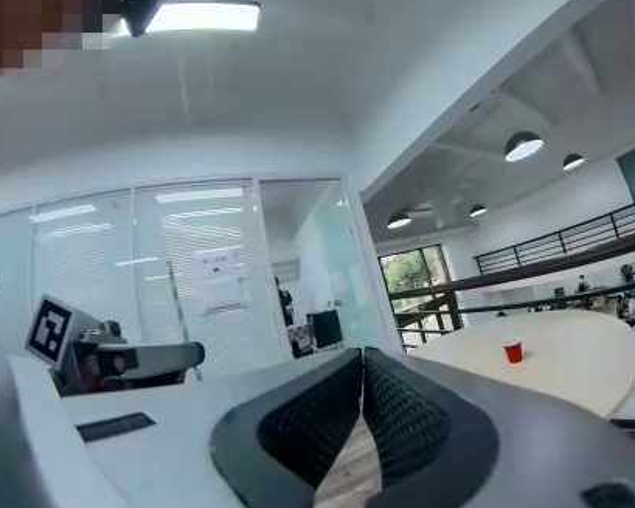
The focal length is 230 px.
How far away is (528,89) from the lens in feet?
8.11

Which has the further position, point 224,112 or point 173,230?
point 224,112

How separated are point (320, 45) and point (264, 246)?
213.0cm

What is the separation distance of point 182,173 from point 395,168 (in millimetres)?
2041

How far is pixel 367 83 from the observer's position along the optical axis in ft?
6.79

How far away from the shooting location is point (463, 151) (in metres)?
4.14

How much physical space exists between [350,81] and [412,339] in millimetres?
6480

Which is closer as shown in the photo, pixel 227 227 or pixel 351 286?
pixel 227 227

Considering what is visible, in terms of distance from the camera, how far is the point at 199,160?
2134mm

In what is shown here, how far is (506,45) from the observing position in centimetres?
73.4

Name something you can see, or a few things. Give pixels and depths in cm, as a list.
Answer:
- cup (513,351): 59.8 cm

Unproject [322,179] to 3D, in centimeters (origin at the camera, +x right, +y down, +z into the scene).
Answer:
(3.4, -78.0, 239.3)

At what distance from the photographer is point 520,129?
352.1cm

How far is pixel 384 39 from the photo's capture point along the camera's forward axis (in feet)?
5.51

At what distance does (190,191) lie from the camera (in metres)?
2.04

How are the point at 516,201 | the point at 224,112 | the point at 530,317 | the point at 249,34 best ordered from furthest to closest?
1. the point at 516,201
2. the point at 224,112
3. the point at 249,34
4. the point at 530,317

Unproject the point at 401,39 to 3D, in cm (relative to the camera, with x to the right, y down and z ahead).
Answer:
(66.4, -190.7, 149.1)

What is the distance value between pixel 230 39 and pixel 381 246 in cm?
545.0
